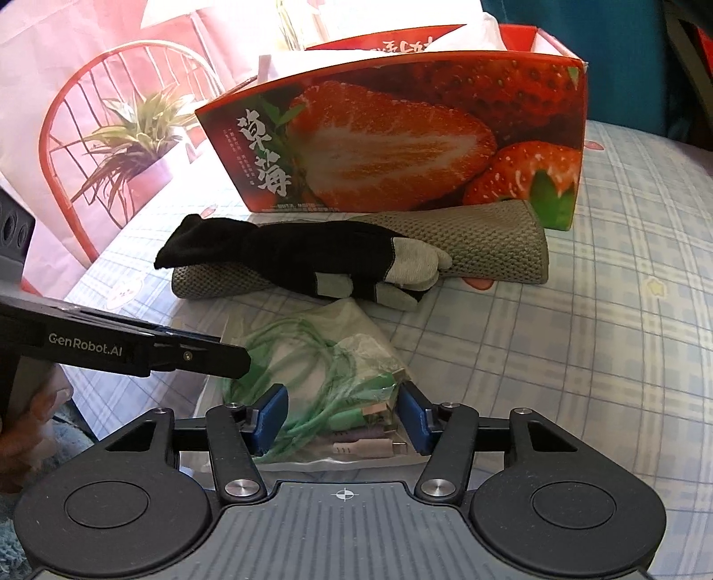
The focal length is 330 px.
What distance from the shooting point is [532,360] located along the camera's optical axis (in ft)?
0.51

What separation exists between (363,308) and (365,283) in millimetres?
21

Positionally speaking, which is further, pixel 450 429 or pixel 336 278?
pixel 336 278

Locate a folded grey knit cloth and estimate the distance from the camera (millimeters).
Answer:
(490,250), 177 millimeters

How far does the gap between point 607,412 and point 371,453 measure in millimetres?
123

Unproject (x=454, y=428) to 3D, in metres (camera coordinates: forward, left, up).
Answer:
(0.081, -0.030, -0.031)

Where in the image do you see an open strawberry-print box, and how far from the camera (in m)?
(401,147), 0.207 m

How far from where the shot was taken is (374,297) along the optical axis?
0.654 ft

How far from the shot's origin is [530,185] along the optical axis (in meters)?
0.18

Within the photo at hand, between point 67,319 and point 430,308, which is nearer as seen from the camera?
point 67,319

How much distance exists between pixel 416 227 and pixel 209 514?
7.45 inches

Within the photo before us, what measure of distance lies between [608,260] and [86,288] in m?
0.60

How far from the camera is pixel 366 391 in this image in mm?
143

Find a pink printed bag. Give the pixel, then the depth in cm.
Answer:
(89,134), 37.6 cm

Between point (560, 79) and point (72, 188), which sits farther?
point (72, 188)

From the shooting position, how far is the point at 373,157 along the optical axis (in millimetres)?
222

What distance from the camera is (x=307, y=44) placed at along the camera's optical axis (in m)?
0.69

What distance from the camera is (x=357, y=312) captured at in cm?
19.3

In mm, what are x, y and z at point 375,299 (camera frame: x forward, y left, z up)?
(202, -21, 8)

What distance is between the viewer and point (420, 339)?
0.615 feet
